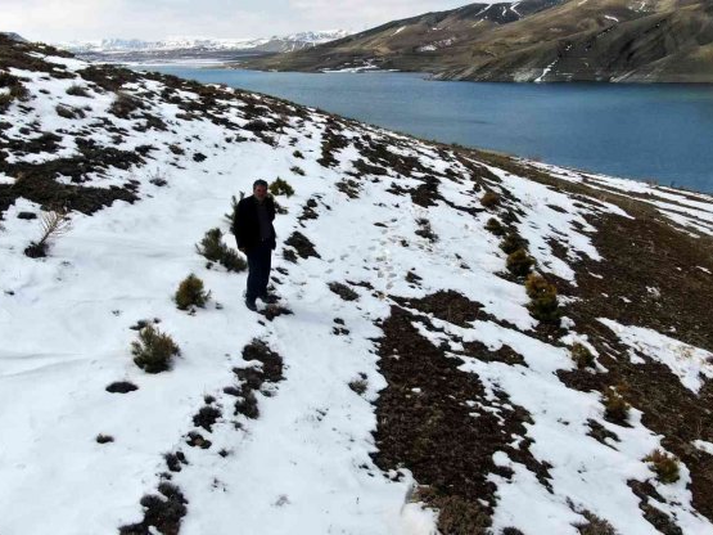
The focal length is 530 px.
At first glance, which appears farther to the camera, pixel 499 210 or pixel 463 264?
pixel 499 210

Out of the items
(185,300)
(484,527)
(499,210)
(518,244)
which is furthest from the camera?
(499,210)

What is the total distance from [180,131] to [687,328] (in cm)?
1830

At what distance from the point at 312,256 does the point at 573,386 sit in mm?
7001

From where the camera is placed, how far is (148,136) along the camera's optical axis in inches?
713

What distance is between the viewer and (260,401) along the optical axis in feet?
26.7

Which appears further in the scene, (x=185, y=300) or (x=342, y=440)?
(x=185, y=300)

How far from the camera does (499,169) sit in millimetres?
35794

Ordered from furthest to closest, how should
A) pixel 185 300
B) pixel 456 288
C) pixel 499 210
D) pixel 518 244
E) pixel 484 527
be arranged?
pixel 499 210
pixel 518 244
pixel 456 288
pixel 185 300
pixel 484 527

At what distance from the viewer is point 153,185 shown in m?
15.1

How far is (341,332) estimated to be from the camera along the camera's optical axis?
10.9 meters

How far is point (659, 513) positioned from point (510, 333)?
5.23m

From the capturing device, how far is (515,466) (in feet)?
27.0

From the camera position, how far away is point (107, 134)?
16908 millimetres

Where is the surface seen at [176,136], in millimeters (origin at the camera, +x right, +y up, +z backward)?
(-6377, 4634, -19223)

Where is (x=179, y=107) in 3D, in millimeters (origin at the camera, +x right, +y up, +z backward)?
(-7495, 6779, -22919)

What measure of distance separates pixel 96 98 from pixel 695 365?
21195mm

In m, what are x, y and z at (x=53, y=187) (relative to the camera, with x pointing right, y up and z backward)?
(-6.99, 1.85, -12.58)

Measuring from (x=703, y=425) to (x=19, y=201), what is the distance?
15.2m

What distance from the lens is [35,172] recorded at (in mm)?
12940

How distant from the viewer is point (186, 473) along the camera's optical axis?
6445 millimetres

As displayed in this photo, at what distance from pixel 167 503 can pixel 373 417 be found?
3546mm
